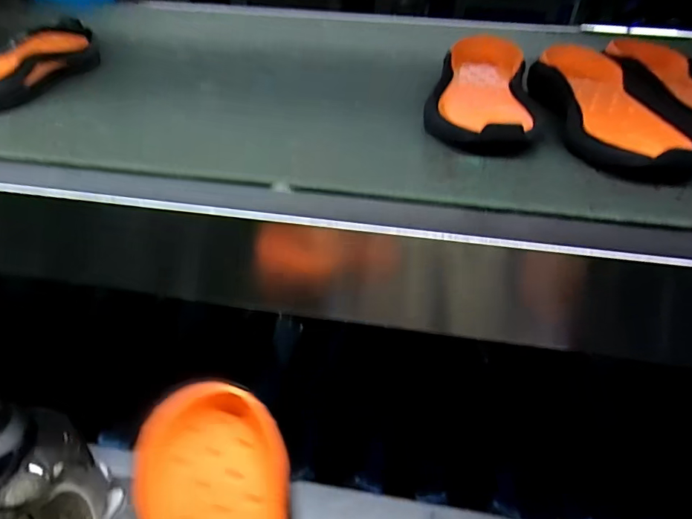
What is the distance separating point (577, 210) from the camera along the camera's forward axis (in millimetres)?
352

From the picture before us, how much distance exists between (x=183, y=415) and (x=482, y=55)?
1.706ft

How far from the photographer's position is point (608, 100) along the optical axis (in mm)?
485

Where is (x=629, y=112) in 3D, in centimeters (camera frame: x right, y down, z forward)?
(28.9, -15.0, 46.4)

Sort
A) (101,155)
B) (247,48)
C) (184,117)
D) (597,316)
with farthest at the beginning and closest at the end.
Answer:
1. (247,48)
2. (597,316)
3. (184,117)
4. (101,155)

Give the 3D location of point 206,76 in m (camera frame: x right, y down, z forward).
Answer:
(-0.185, -0.243, 0.602)

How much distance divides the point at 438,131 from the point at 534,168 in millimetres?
100

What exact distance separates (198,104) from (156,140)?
0.097 metres

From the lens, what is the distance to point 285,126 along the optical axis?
0.501m

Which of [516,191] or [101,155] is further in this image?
[101,155]

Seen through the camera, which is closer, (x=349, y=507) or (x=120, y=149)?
(x=120, y=149)

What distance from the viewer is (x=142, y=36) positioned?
2.466ft

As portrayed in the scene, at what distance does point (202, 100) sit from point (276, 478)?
42.1 cm

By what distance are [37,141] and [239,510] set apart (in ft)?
1.246

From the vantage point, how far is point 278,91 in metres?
0.584

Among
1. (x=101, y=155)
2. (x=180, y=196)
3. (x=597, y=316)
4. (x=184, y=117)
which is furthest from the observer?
(x=597, y=316)

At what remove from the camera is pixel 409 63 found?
0.647 m

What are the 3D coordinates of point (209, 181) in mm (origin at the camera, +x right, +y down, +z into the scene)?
(-116, -66, 385)

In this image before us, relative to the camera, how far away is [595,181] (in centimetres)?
39.3

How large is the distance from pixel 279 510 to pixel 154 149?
33.5 centimetres

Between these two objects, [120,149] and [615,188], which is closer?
[615,188]

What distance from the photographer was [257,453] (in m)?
0.318

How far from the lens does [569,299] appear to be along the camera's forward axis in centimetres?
61.2
